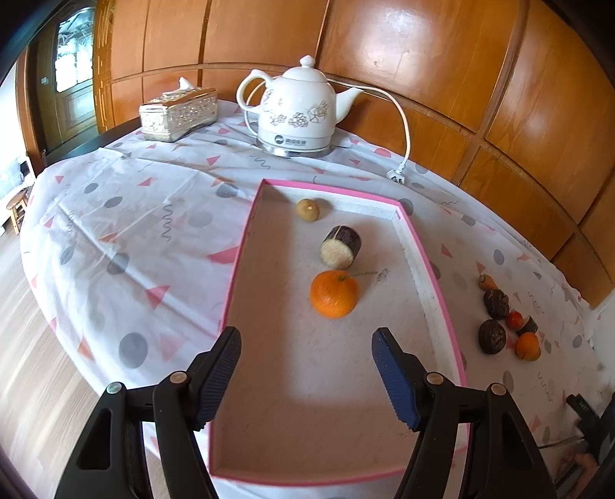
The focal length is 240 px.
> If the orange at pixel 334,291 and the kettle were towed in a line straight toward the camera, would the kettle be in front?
No.
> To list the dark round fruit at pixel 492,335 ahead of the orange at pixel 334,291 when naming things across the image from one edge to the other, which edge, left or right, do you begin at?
Right.
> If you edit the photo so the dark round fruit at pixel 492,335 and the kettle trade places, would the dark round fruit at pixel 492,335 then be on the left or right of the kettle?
Left.
